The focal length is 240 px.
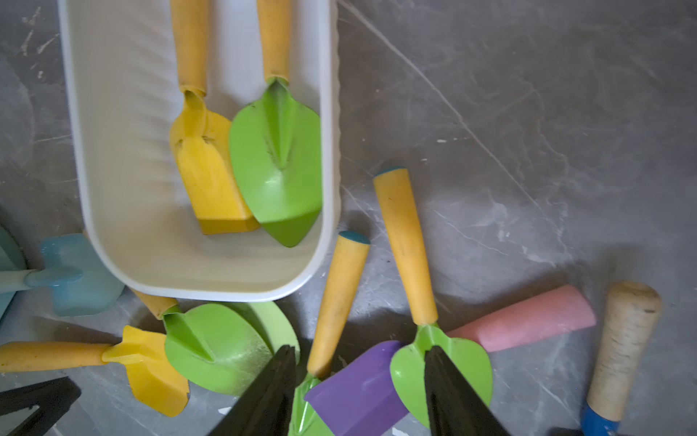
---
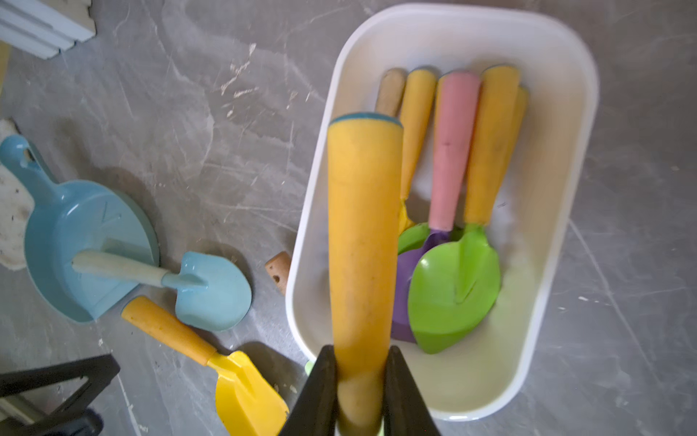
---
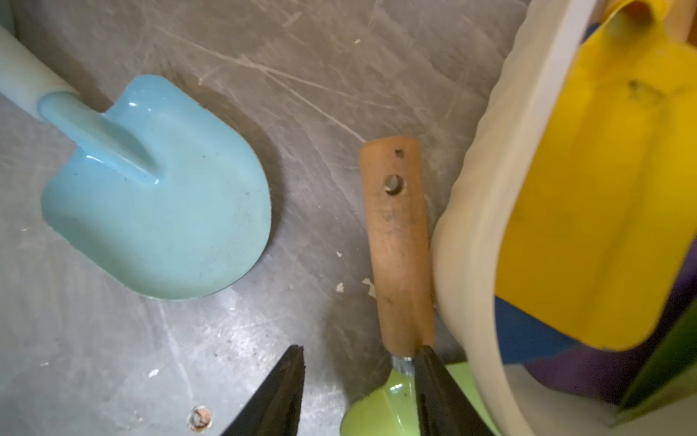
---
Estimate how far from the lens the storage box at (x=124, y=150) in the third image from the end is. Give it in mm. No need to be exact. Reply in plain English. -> The camera sees the storage box at (x=124, y=150) in the third image from the end at a depth of 171 millimetres.
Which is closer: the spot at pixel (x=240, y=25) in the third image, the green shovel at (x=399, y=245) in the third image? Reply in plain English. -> Measured from the camera, the closer of the spot at pixel (x=240, y=25) in the third image and the green shovel at (x=399, y=245) in the third image is the green shovel at (x=399, y=245) in the third image.
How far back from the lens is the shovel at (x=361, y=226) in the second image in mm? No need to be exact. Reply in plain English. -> The shovel at (x=361, y=226) in the second image is at a depth of 75 millimetres.
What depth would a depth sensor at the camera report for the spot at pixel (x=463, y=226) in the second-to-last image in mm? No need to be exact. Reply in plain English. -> Measured from the camera, the spot at pixel (x=463, y=226) in the second-to-last image is 189 millimetres away.
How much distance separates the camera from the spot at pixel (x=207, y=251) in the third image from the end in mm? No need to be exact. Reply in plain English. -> By my estimate, the spot at pixel (x=207, y=251) in the third image from the end is 198 millimetres from the camera.
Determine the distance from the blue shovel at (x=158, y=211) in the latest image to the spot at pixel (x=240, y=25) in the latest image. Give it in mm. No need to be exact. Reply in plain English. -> The segment joining the blue shovel at (x=158, y=211) in the latest image and the spot at pixel (x=240, y=25) in the latest image has a length of 92 millimetres.
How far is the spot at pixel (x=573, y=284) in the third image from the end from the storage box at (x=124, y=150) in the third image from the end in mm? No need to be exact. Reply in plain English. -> The distance of the spot at pixel (x=573, y=284) in the third image from the end from the storage box at (x=124, y=150) in the third image from the end is about 332 millimetres.
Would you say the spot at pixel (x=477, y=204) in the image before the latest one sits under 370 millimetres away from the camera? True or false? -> true
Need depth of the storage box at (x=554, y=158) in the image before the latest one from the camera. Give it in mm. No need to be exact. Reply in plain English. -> The storage box at (x=554, y=158) in the image before the latest one lies at roughly 157 millimetres from the camera.
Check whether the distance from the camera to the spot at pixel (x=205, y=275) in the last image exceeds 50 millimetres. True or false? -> true
